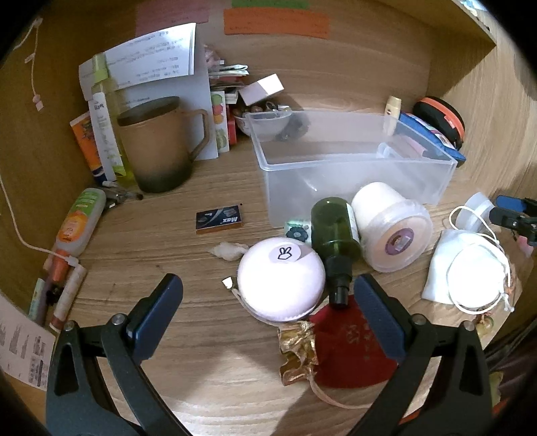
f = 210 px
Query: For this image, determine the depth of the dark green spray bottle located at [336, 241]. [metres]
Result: Roughly 0.147 metres.
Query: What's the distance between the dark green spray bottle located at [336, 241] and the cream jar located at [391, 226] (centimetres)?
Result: Just about 4.4 centimetres.
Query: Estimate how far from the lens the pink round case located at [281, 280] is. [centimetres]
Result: The camera is 12.1 centimetres from the pink round case located at [281, 280].
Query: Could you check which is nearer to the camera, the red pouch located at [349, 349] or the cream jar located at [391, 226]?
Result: It's the red pouch.
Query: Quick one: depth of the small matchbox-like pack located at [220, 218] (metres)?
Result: Depth: 0.208 metres.
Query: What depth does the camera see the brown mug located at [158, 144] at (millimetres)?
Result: Estimated at 209 millimetres.
